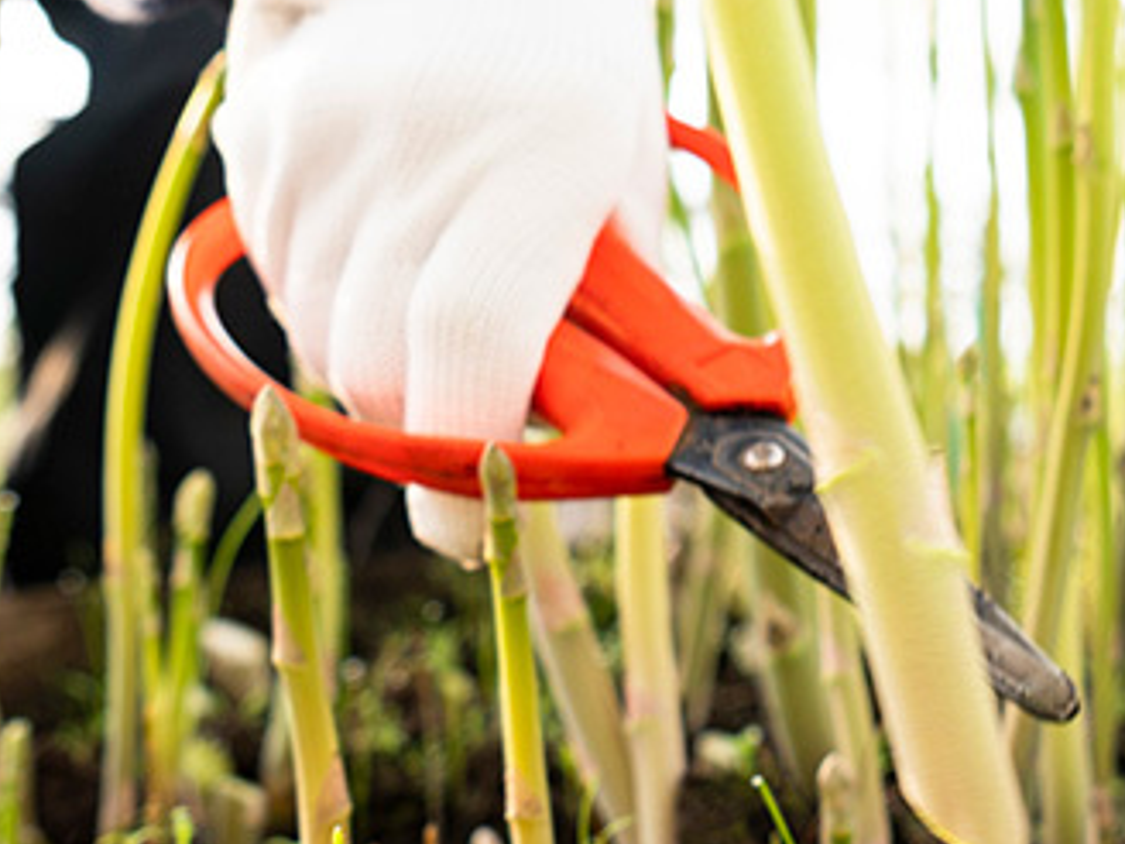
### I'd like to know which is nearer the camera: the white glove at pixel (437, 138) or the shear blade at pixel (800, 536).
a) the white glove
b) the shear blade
b)

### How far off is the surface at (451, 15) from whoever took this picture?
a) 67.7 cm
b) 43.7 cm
b)

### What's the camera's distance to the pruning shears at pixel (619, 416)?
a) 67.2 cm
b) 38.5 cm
b)

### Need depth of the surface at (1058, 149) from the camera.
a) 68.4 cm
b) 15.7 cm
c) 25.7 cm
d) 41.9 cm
d)

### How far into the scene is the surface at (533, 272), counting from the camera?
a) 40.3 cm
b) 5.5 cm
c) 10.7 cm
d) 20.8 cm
a)

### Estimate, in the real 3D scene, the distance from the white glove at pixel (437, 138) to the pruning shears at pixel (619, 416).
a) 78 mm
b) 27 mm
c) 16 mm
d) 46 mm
a)

